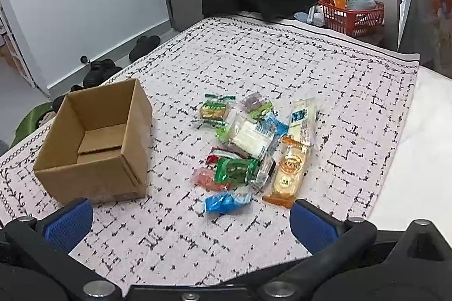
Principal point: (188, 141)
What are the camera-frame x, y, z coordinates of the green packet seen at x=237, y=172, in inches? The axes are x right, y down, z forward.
(2.6, 2.5, 16.4)
